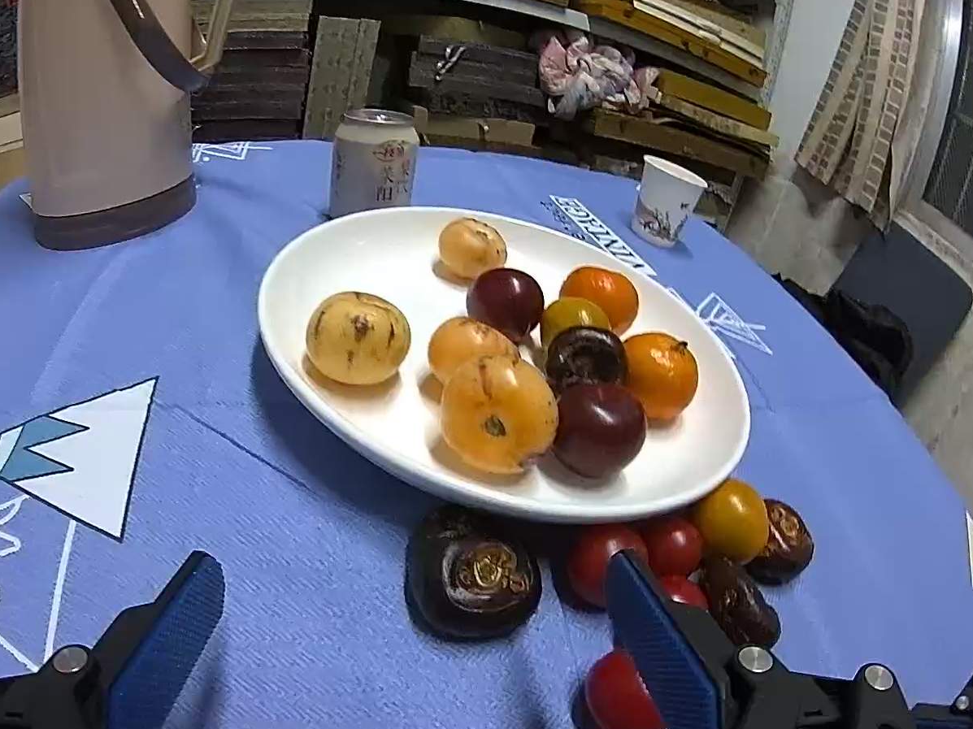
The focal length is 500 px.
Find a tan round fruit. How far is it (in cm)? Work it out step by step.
Position in the image: (356, 338)
Edges: (311, 316), (402, 361)
Apparent size = sqrt((402 - 311)**2 + (361 - 316)**2) = 102 px
True size ~ 4.1 cm
Distance from the camera = focal length * true size / apparent size = 500 * 4.1 / 102 = 20.1 cm
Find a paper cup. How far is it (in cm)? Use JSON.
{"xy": [667, 191], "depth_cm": 42.1}
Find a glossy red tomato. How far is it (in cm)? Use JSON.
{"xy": [623, 709], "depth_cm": 11.9}
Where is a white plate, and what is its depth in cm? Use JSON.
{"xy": [383, 253], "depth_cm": 30.3}
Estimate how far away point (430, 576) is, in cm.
15.0
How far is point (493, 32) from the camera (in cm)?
106.3
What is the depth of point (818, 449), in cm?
25.6
